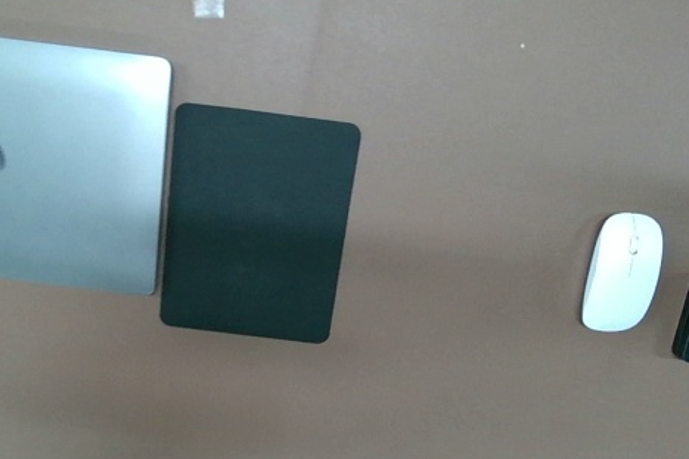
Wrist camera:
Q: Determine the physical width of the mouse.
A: 6.4 cm
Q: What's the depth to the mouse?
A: 50.6 cm
